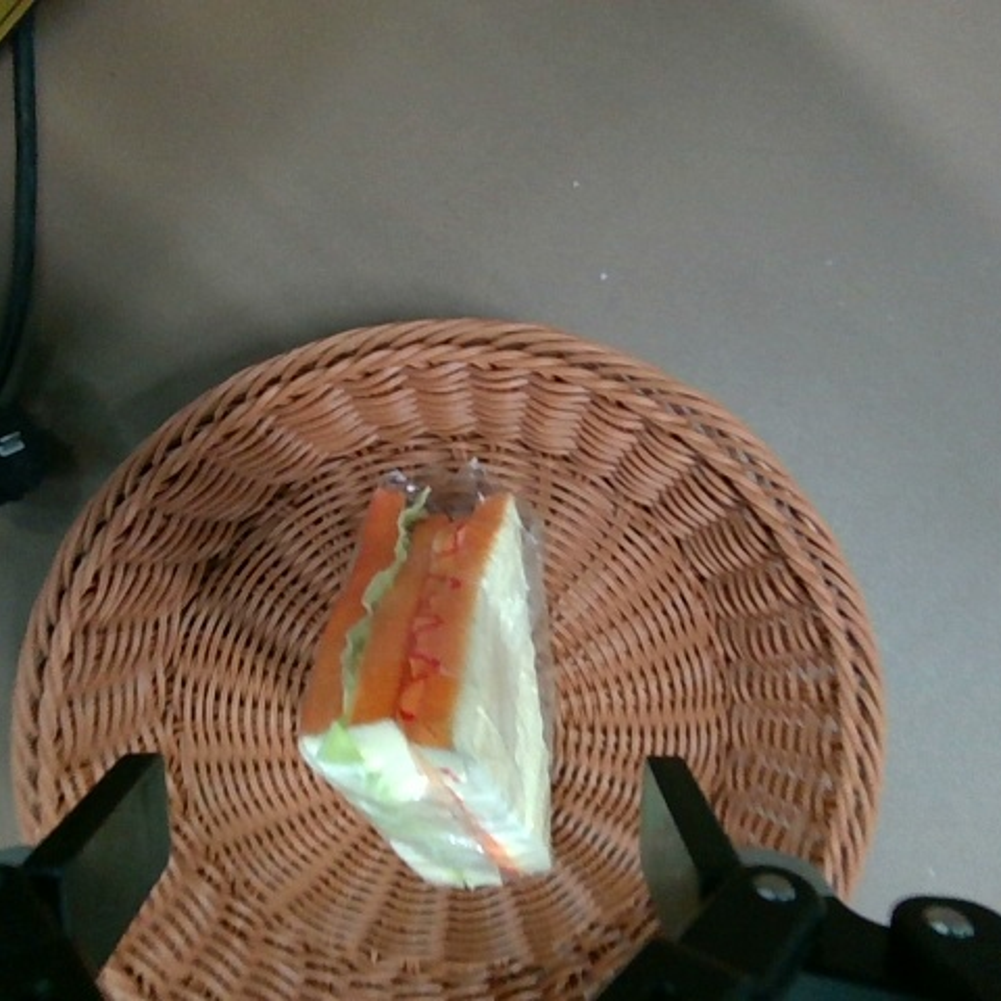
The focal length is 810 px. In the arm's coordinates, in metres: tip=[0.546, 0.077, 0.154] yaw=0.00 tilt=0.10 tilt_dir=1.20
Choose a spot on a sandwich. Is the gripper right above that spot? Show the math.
Sandwich: at (434, 668)
Going straight down, the gripper lands at: (414, 729)
Gap right in the picture ~ 0.005 m
Gap up in the picture ~ 0.010 m
Picture right, in the arm's axes = (cos(yaw), sin(yaw)) = (cos(0.00), sin(0.00)) = (1.000, 0.000)
Picture up, in the arm's axes = (-sin(yaw), cos(yaw)) = (0.000, 1.000)
Move = gap right * picture right + gap up * picture up = 0.005 * (1.000, 0.000) + 0.010 * (0.000, 1.000) = (0.005, 0.010) m
New position = tip + move = (0.546, 0.077) + (0.005, 0.010) = (0.551, 0.087) m
Distance to move = sqrt(0.005**2 + 0.010**2) = 0.011 m
Lined up (within 0.02 m)? 0.011 < 0.02, so yes
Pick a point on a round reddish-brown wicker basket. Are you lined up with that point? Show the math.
Round reddish-brown wicker basket: at (716, 566)
Going straight down, the gripper lands at: (414, 729)
Gap right in the picture ~ 0.109 m
Gap up in the picture ~ 0.021 m
Picture right, in the arm's axes = (cos(yaw), sin(yaw)) = (cos(0.00), sin(0.00)) = (1.000, 0.000)
Picture up, in the arm's axes = (-sin(yaw), cos(yaw)) = (0.000, 1.000)
Move = gap right * picture right + gap up * picture up = 0.109 * (1.000, 0.000) + 0.021 * (0.000, 1.000) = (0.109, 0.021) m
New position = tip + move = (0.546, 0.077) + (0.109, 0.021) = (0.655, 0.098) m
Distance to move = sqrt(0.109**2 + 0.021**2) = 0.111 m
Lined up (within 0.02 m)? 0.111 >= 0.02, so no
